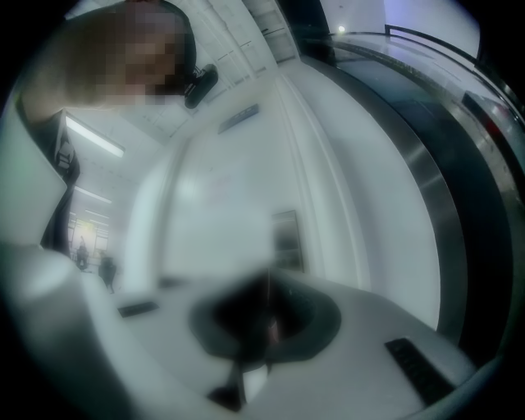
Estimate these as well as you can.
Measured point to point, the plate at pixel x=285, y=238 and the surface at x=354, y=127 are 36.4 cm apart.
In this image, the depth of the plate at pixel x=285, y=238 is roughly 29.3 cm.
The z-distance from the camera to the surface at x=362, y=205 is 21.2 cm.
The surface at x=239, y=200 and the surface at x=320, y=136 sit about 30.5 cm from each other.
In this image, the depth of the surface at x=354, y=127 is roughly 26.6 cm.
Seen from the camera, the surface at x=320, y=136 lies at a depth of 28.3 cm.
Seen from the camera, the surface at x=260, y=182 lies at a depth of 38.4 cm.
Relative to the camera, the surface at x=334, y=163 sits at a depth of 24.6 cm.
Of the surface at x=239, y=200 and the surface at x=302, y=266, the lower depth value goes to the surface at x=302, y=266.
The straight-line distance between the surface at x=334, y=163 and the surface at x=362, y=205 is 11.1 cm.
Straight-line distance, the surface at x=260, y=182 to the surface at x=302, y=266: 26.6 cm.
